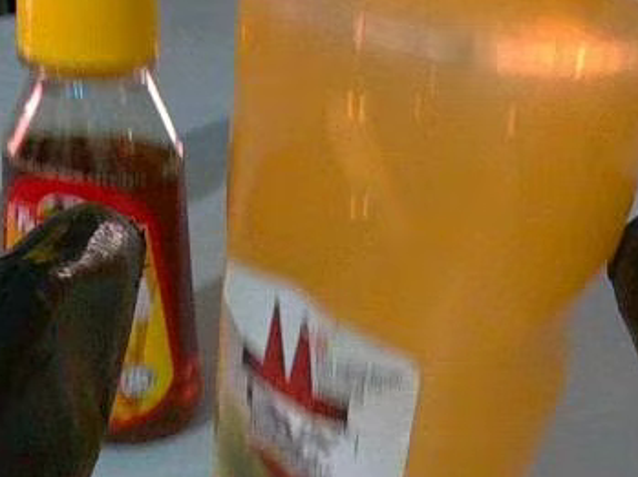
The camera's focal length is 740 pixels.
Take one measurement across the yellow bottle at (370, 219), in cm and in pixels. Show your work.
Actual size ≈ 4.8 cm
Edge pixels: (229, 211), (618, 234)
Apparent size = √((618 − 229)² + (234 − 211)²) = 390 px
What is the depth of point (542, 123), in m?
0.071
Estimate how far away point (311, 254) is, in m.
0.087
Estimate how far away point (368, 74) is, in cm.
7.4
